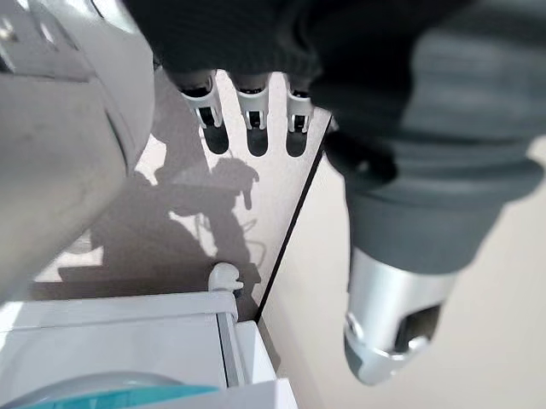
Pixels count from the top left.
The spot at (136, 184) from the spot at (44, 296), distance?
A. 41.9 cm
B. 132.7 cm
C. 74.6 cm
A. 41.9 cm
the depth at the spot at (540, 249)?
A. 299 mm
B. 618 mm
A. 299 mm
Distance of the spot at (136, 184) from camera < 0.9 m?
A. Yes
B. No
A. Yes
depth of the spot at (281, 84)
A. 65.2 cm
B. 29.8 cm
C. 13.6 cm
A. 65.2 cm
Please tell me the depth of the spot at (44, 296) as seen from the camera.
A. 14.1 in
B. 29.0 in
B. 29.0 in
